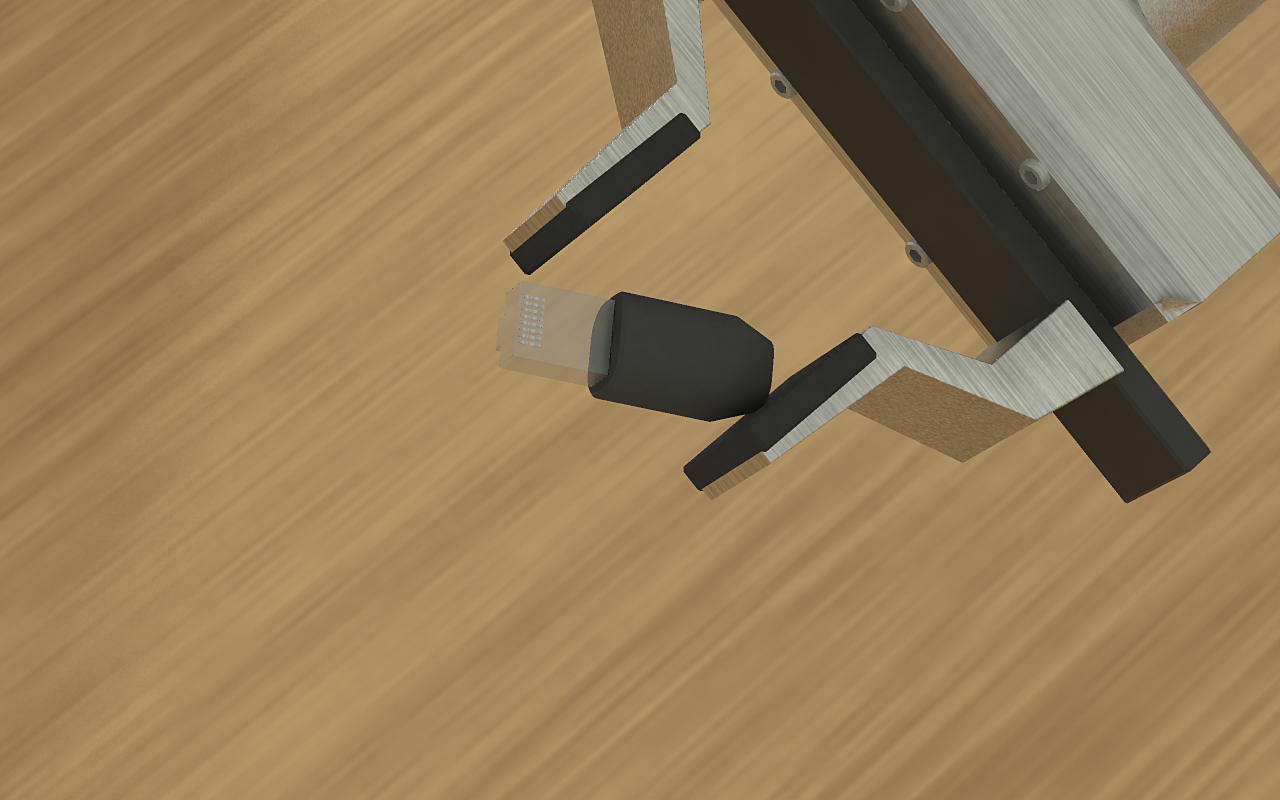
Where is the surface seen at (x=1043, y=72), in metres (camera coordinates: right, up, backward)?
(0.060, 0.049, -0.653)

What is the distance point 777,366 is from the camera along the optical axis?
0.778 m

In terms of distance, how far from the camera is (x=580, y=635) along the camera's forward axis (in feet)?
2.418

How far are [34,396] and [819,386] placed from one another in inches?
7.55

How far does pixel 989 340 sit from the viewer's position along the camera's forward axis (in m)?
0.693

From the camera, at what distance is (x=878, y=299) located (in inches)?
31.07

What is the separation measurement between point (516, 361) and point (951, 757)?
12.3 centimetres

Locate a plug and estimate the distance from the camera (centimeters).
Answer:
[637, 350], 63.8 centimeters

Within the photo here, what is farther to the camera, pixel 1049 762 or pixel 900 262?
pixel 900 262

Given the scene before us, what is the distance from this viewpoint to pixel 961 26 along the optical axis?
65.2cm

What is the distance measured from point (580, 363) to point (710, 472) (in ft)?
0.092

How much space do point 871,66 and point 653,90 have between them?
3.4cm

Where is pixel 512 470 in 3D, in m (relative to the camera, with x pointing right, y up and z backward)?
(-0.022, -0.012, -0.763)

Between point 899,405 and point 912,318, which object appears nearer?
point 899,405

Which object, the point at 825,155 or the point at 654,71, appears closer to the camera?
the point at 654,71

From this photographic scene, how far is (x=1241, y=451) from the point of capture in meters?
0.761

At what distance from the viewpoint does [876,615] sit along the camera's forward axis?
2.422 feet

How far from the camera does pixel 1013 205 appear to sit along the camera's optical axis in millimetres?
665
